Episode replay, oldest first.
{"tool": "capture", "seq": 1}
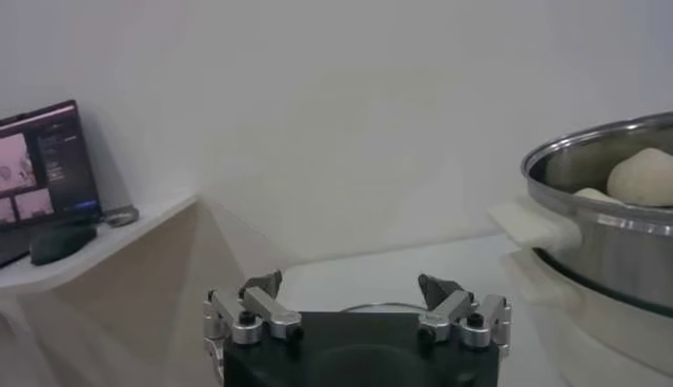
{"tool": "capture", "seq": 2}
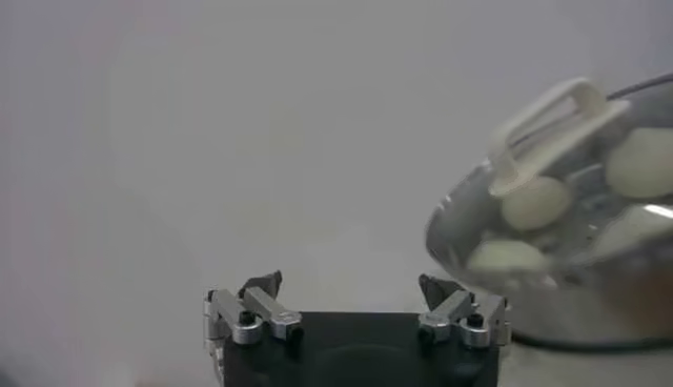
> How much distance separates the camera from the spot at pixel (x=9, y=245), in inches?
About 21.8 inches.
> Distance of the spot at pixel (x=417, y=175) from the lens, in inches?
About 19.9 inches.
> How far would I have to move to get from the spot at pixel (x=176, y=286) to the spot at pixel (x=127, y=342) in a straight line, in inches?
About 5.7 inches.
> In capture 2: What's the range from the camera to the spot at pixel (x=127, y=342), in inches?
About 23.2 inches.
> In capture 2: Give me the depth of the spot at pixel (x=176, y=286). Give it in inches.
About 22.1 inches.
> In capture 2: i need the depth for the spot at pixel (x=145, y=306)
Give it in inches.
About 22.5 inches.
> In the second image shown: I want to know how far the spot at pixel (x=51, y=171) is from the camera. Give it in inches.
About 20.7 inches.
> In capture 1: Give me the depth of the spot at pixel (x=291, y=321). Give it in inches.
About 5.9 inches.
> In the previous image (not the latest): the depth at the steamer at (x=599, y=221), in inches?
About 9.5 inches.
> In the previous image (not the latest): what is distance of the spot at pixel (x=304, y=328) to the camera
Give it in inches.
About 6.2 inches.
